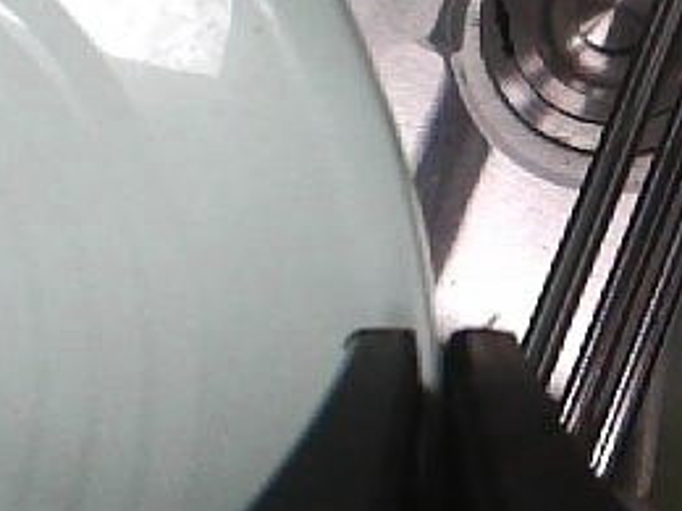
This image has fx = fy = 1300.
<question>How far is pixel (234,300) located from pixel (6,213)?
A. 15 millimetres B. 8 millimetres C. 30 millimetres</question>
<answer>C. 30 millimetres</answer>
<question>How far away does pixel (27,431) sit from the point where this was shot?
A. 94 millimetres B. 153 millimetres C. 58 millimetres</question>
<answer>B. 153 millimetres</answer>
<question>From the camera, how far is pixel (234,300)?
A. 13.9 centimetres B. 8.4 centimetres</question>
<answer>A. 13.9 centimetres</answer>
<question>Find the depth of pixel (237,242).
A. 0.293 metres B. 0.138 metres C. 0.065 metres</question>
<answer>B. 0.138 metres</answer>
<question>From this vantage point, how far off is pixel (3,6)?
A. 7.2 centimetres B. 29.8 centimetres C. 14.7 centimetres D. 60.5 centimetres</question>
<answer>C. 14.7 centimetres</answer>
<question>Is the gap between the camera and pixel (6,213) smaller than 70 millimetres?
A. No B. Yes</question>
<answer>A. No</answer>
